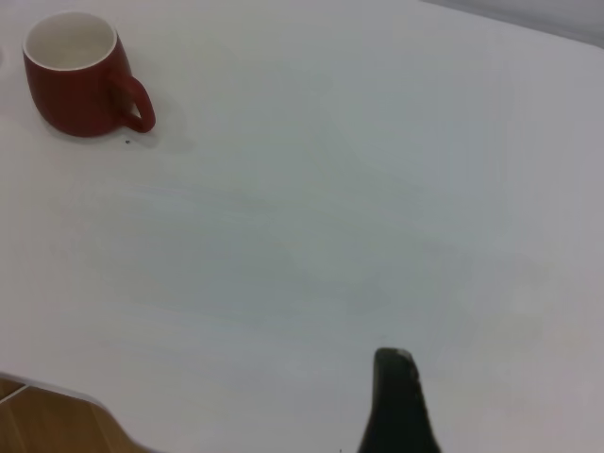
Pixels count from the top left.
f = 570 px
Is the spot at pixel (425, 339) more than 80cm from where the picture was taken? no
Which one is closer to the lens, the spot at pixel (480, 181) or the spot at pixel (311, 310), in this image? It looks like the spot at pixel (311, 310) is nearer.
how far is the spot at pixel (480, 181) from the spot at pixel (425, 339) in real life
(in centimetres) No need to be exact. Estimated: 19cm.
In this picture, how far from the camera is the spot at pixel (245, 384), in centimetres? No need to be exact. Roughly 46cm from the viewpoint.
